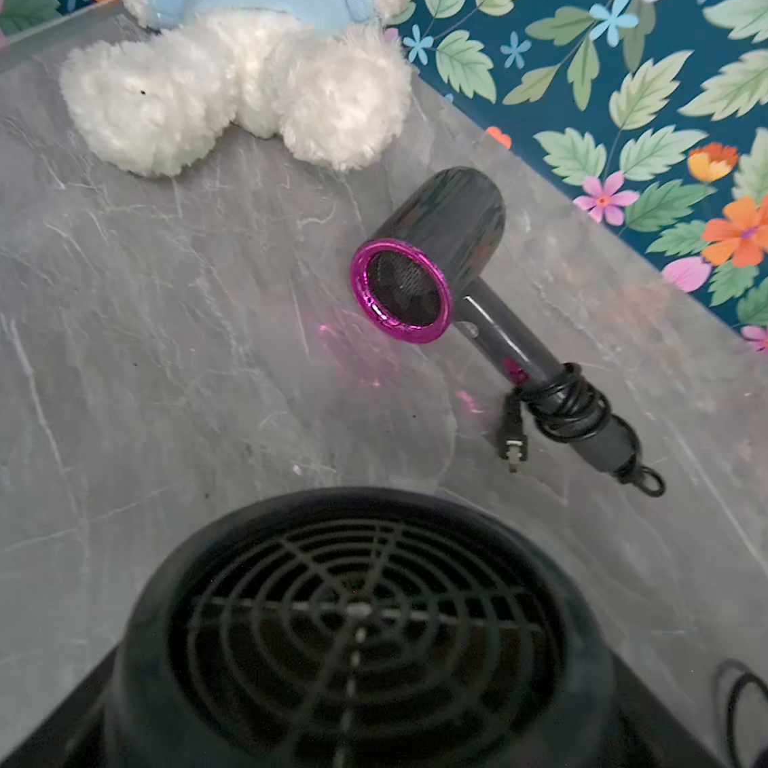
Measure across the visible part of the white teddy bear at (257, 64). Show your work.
True size ≈ 17.6 cm
Edges: (64, 64), (407, 64)
Apparent size = 407 − 64 = 343 px
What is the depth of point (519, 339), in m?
0.317
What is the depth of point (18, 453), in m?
0.219
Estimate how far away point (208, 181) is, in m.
0.319
